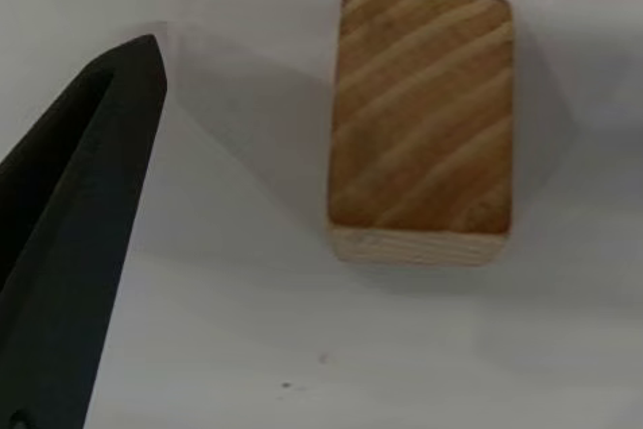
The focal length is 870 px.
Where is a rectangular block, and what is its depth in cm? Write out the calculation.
Pixel: (422, 118)
Opposite edges: (331, 123), (512, 132)
Span in pixels = sqrt((512 - 331)^2 + (132 - 123)^2) = 181 px
True span: about 2.4 cm
Depth = focal length * true span / span in pixels = 870 * 2.4 / 181 = 11.5 cm
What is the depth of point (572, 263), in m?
0.149
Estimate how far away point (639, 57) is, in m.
0.132
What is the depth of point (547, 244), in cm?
14.8
